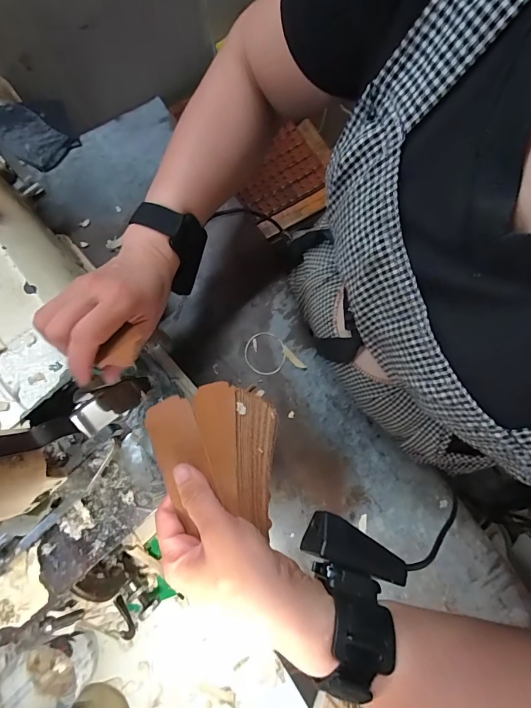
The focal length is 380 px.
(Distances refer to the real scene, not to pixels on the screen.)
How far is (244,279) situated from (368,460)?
0.266 meters

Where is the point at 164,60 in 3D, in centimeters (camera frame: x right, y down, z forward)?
(-18.3, -53.3, 68.6)

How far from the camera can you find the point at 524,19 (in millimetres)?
159

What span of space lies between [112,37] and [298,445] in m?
0.690

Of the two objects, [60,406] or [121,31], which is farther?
[121,31]

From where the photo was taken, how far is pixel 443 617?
9.36 inches

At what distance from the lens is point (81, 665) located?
0.357 metres

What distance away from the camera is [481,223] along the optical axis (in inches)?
7.34

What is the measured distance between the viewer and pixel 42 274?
1.109 ft

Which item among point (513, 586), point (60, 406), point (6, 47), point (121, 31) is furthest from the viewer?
point (121, 31)

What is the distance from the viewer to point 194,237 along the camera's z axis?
349mm

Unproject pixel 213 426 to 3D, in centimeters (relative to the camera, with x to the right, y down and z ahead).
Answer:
(-3.7, 5.1, 26.7)

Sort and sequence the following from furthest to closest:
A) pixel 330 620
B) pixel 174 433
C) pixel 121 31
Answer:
1. pixel 121 31
2. pixel 174 433
3. pixel 330 620

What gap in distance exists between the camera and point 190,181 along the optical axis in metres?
0.330

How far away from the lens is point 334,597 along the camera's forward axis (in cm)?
23.1

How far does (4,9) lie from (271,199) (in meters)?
0.431

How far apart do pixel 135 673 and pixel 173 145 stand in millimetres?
513

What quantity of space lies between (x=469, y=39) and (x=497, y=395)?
16.7 centimetres

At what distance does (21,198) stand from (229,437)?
0.373 metres

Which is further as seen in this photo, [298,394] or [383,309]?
[298,394]

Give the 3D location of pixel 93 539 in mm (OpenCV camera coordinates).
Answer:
(-132, 142, 290)

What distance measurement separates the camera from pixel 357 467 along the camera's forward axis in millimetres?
430

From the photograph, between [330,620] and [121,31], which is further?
[121,31]
